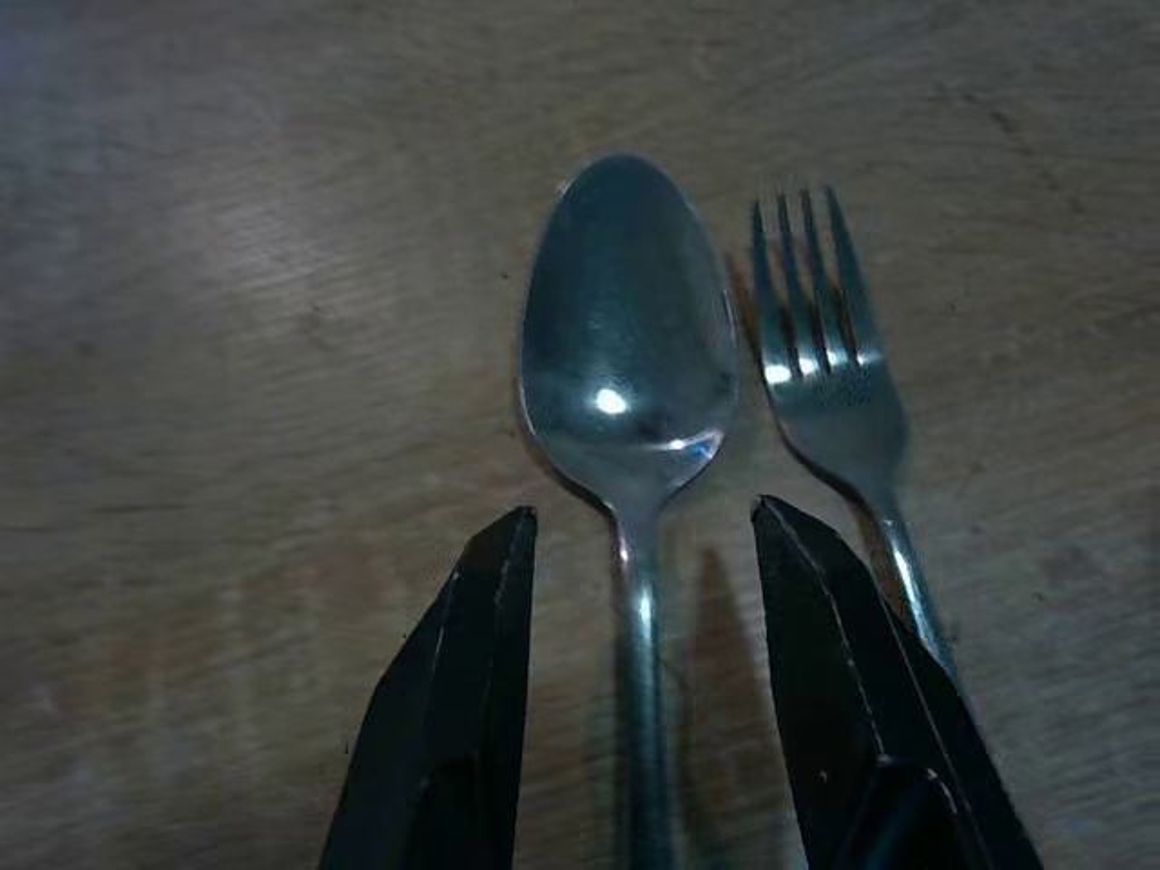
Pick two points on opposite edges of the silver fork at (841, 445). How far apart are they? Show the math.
True size ≈ 1.9 cm
Edges: (801, 458), (905, 427)
Size in the image = sqrt((905 - 801)^2 + (458 - 427)^2) = 109 px
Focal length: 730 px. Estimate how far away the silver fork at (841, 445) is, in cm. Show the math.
Distance from the camera = focal length * true size / size in the image = 730 * 1.9 / 109 = 12.7 cm
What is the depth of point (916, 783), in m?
0.064
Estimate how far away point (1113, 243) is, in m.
0.142
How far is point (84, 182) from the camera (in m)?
0.157
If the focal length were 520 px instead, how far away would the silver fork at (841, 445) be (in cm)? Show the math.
Distance from the camera = focal length * true size / size in the image = 520 * 1.9 / 109 = 9.1 cm
